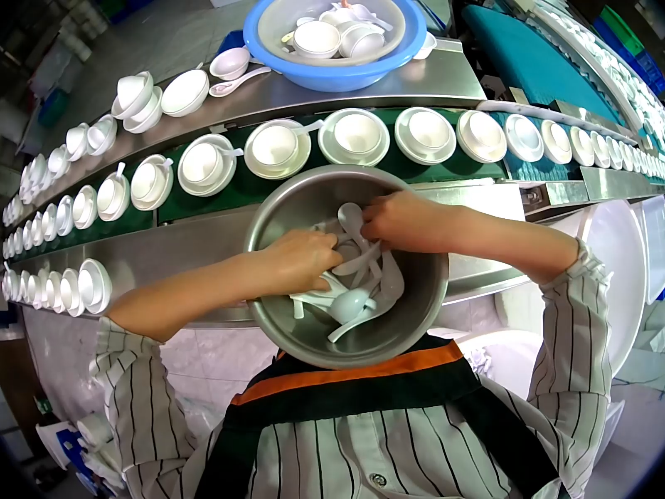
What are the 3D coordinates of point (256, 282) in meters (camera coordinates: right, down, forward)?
(-0.075, 0.033, 0.246)

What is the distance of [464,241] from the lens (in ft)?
0.759

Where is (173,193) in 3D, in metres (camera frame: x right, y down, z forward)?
(-0.339, -0.115, 0.461)

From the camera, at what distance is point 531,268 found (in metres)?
0.222

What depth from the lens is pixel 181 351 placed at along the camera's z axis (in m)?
1.352

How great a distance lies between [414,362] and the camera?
0.251 m

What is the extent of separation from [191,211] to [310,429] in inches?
17.77

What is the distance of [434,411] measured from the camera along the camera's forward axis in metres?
0.183

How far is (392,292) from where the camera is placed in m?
0.359

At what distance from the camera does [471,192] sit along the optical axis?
15.79 inches

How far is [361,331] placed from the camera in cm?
37.0

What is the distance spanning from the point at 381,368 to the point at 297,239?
0.171 metres

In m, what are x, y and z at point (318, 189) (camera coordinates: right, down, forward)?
(-0.023, -0.100, 0.423)

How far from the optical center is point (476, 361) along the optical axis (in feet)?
3.176

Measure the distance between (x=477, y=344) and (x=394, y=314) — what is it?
2.754 ft
